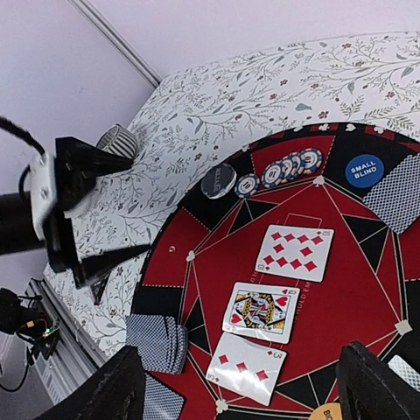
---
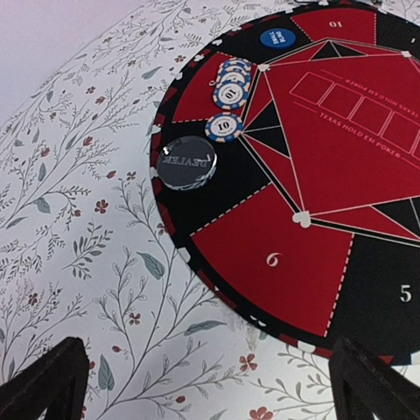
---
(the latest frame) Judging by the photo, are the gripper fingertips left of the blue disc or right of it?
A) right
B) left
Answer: B
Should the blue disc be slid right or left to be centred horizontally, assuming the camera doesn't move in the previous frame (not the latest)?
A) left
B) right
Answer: A
